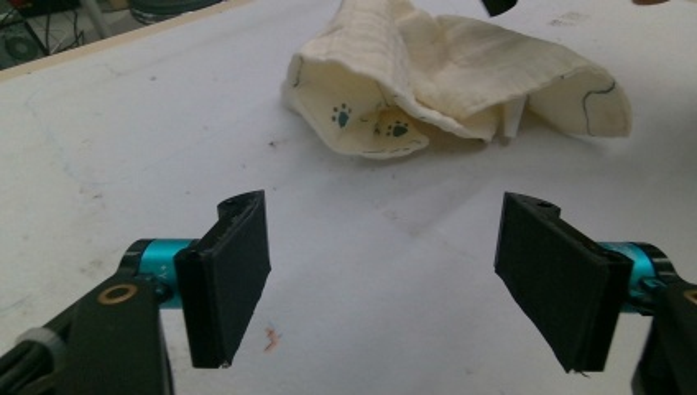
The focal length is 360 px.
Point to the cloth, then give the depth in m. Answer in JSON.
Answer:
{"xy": [395, 127], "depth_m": 0.244}

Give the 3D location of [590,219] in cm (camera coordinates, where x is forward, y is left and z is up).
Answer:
(20.6, -14.0, -1.3)

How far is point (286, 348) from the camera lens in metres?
0.160

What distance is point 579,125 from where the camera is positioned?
24.3cm

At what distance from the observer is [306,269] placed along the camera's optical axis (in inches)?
7.36

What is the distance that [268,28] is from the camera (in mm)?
387

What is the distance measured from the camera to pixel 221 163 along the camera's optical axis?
0.243 meters

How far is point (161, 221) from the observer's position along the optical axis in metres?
0.210

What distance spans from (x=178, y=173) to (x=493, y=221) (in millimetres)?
202

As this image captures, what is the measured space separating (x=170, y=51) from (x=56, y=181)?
183 mm

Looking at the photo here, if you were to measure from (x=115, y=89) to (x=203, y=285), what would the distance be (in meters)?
0.319

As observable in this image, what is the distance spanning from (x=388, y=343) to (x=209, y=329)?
4.31 inches

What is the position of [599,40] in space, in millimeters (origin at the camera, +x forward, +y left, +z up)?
(354, -250, 157)

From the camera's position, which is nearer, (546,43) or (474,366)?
(474,366)

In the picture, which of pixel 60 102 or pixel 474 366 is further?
pixel 60 102

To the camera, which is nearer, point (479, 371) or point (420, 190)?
point (479, 371)

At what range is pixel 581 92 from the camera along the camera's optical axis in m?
0.228

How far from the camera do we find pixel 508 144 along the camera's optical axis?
250 millimetres
